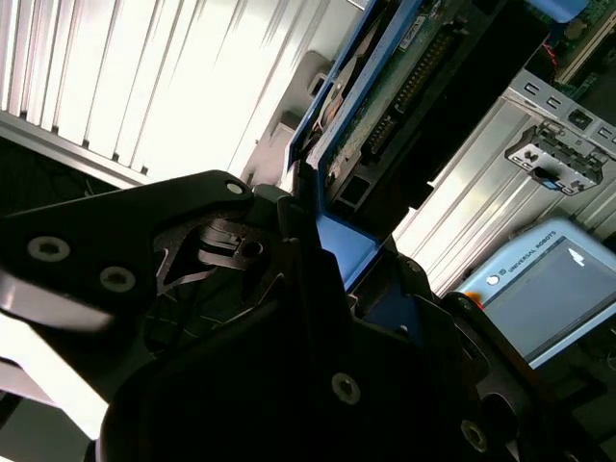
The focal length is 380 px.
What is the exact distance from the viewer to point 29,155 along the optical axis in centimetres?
137.2

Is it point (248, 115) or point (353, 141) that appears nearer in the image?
point (353, 141)

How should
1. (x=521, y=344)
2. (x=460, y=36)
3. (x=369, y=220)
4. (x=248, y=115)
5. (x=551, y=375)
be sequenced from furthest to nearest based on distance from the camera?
(x=551, y=375)
(x=521, y=344)
(x=248, y=115)
(x=369, y=220)
(x=460, y=36)

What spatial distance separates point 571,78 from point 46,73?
606 millimetres

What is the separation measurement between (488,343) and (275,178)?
41.7cm

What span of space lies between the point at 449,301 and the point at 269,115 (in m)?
0.395

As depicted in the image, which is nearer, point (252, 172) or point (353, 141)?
point (353, 141)

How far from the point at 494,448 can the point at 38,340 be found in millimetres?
85

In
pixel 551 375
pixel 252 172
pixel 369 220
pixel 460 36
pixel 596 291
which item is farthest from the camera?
pixel 551 375

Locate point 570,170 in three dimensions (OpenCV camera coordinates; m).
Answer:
(0.250, -0.055, 0.357)

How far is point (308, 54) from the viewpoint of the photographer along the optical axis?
0.431 metres

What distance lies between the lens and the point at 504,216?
1.761 feet

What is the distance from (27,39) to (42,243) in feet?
1.660

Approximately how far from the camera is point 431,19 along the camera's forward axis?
4.48 inches

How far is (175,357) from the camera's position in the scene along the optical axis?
0.215 feet

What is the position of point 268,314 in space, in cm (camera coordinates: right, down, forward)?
(-0.8, 1.9, 8.3)

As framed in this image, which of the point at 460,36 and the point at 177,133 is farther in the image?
the point at 177,133

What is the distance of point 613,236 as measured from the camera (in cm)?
54.4

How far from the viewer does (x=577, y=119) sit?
0.292m

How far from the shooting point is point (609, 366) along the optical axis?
5.972 ft

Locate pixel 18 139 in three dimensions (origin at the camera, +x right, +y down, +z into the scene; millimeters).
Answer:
(-375, -117, 490)

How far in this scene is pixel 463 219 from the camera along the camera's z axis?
0.541m

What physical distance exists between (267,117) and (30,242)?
1.410 ft
